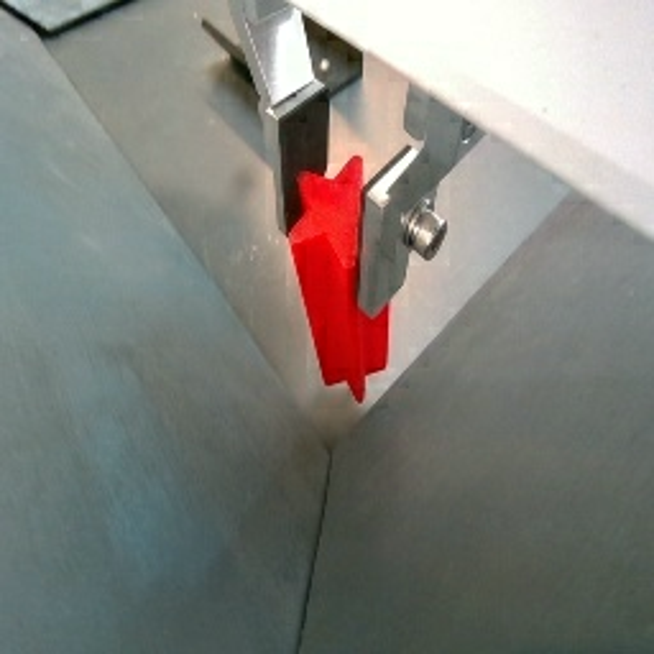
Question: Please identify which of point [72, 504] and point [129, 392] is nearest the camera.
Answer: Point [72, 504]

Question: What's the camera's distance to point [154, 113] in inches?
Answer: 15.1 inches

Question: From the camera's point of view, which is nearer: point [366, 282] or point [369, 152]?
Answer: Point [366, 282]

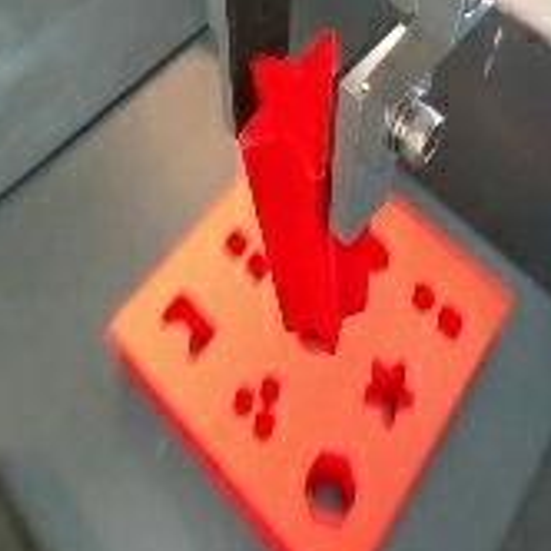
Question: Please identify which of point [167, 31] and point [526, 330] is nearest the camera.
Answer: Point [526, 330]

Question: What's the camera's distance to point [131, 353] in inches?
Answer: 15.6 inches

Question: From the camera's point of view, which is nearer: point [197, 217] or point [380, 61]?
Answer: Point [380, 61]

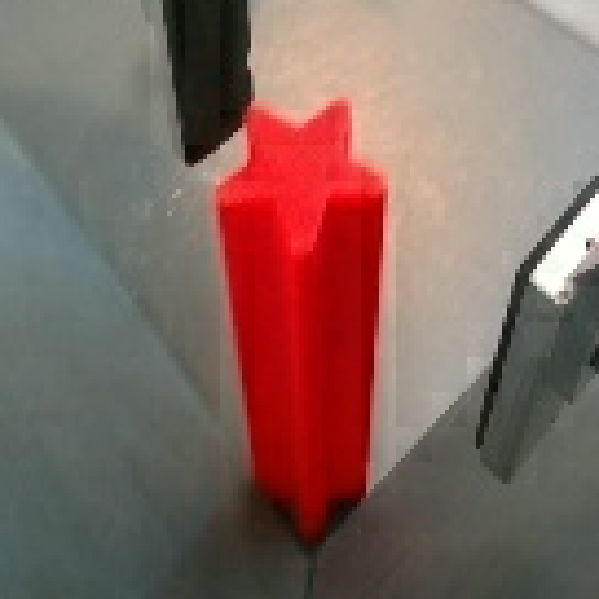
Question: Please identify which of point [530, 561] and point [319, 539] is nearest the camera.
Answer: Point [530, 561]

Question: What's the camera's distance to point [266, 209] in inches?
Answer: 5.5 inches

Question: From the camera's point of view, which is nearer: point [358, 583] or point [429, 209]?
Answer: Point [358, 583]

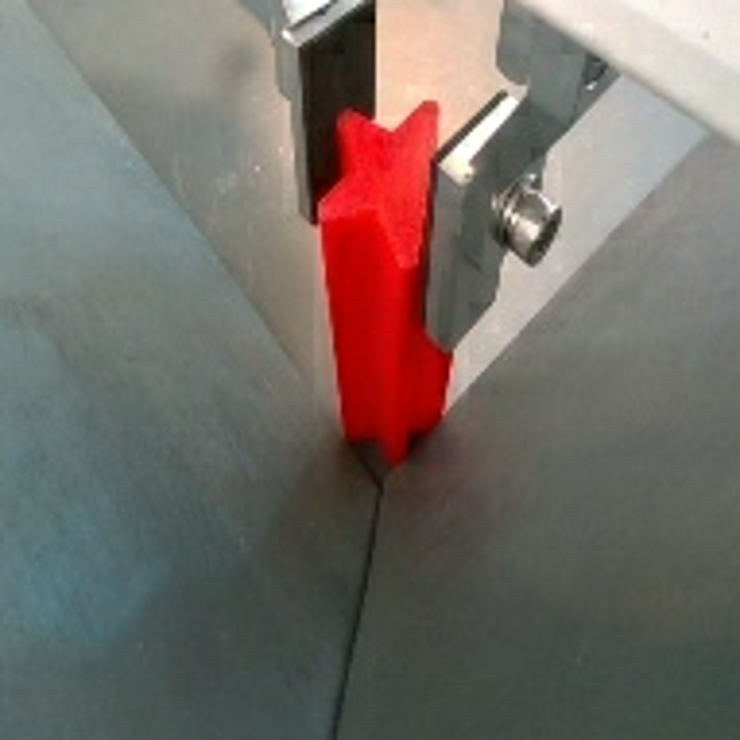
Question: Please identify which of point [466, 203] and point [145, 102] is nearest the camera.
Answer: Point [466, 203]

Question: What's the camera's distance to point [466, 284] in inches?
Answer: 4.7 inches

Question: From the camera's point of view, which is nearer: point [207, 1] or point [36, 625]?
Answer: Point [36, 625]

